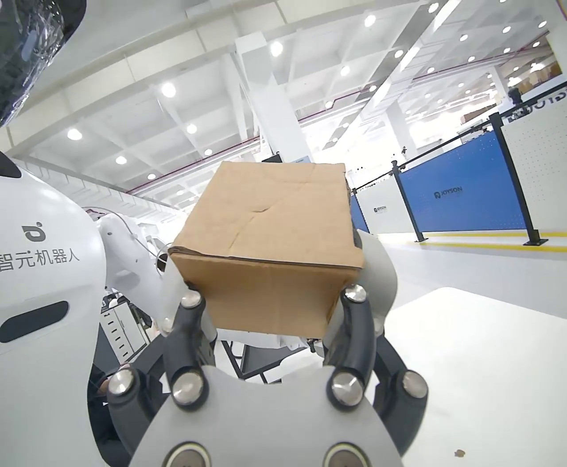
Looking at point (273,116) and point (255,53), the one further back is point (273,116).
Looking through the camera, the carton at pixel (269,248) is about 0.09 m away.
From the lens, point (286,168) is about 0.13 m away.
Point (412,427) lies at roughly 0.06 m from the camera.
